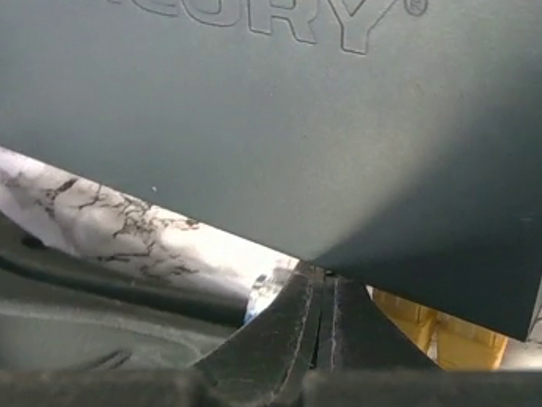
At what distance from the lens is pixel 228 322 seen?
176mm

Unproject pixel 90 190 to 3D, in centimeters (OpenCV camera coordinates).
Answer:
(-5.6, -0.4, 20.3)

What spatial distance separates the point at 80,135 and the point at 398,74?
85 millimetres

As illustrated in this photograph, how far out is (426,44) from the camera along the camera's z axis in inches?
3.48

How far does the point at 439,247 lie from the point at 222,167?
0.155 ft

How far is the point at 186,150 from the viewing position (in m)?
0.13

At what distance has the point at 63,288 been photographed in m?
0.17

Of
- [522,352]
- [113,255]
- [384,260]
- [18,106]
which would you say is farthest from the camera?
[113,255]

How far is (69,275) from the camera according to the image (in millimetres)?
180

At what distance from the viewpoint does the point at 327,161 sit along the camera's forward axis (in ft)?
0.36

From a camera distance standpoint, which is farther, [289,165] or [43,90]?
[43,90]

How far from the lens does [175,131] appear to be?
130 mm

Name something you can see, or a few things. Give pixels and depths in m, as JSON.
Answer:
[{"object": "yellow plug", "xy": [453, 337], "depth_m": 0.125}]

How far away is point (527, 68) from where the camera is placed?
8.1cm

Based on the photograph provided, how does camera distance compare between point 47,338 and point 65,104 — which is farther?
point 47,338

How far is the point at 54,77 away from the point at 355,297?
0.09 metres

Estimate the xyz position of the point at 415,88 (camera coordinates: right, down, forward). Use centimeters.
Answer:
(2.2, -1.8, 9.3)

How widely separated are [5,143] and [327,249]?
0.323 ft
